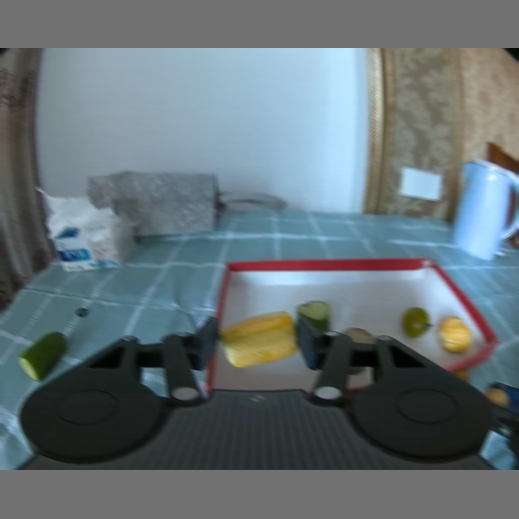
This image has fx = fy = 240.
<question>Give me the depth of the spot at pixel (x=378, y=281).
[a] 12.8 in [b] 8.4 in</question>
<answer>[a] 12.8 in</answer>
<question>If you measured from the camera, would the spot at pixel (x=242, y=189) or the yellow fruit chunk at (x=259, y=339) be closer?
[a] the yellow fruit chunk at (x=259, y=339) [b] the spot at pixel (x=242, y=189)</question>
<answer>[a] the yellow fruit chunk at (x=259, y=339)</answer>
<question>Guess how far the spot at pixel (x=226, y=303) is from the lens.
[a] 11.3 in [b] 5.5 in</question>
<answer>[a] 11.3 in</answer>
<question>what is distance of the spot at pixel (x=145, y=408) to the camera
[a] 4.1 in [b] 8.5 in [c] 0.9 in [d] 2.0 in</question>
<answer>[d] 2.0 in</answer>
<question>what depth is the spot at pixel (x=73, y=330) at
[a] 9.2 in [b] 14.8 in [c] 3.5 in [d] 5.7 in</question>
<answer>[a] 9.2 in</answer>
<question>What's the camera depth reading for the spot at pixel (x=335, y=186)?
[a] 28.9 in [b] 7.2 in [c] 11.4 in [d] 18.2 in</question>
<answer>[a] 28.9 in</answer>
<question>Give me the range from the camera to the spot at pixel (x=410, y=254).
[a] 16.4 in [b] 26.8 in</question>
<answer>[a] 16.4 in</answer>
